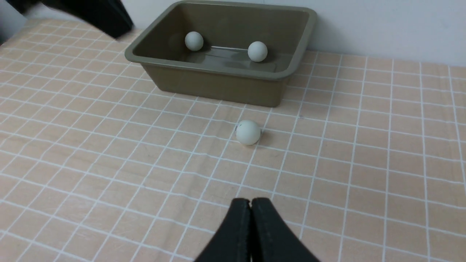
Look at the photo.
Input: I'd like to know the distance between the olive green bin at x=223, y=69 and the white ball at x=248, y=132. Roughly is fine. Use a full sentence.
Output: The vector from the olive green bin at x=223, y=69 to the white ball at x=248, y=132 has a length of 109 mm.
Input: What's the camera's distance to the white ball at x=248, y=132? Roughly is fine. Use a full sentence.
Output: The photo places the white ball at x=248, y=132 at a depth of 500 mm.
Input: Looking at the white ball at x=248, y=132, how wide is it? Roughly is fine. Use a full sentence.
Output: A grasp on the white ball at x=248, y=132 requires a jaw opening of about 38 mm.
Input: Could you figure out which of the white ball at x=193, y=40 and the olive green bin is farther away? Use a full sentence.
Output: Of the pair the white ball at x=193, y=40 and the olive green bin, the one farther out is the white ball.
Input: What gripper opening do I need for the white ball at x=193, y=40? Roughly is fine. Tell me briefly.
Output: The white ball at x=193, y=40 has a width of 39 mm.
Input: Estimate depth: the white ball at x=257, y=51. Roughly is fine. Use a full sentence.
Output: By my estimate, the white ball at x=257, y=51 is 657 mm from the camera.
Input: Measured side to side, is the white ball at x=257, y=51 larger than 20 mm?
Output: Yep
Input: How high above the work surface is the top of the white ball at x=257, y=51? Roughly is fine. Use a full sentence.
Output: The top of the white ball at x=257, y=51 is 38 mm above the work surface.
